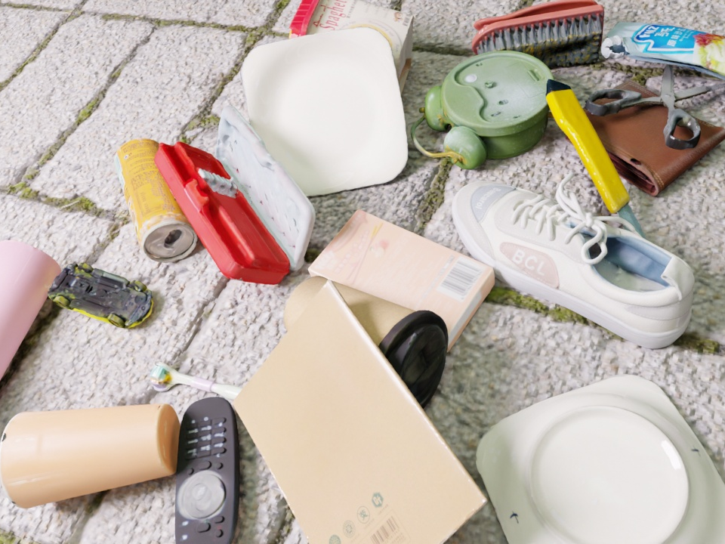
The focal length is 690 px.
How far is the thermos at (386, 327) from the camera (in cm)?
58.1
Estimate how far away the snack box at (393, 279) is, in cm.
64.5
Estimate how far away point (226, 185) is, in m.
0.647
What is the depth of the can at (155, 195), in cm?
74.0
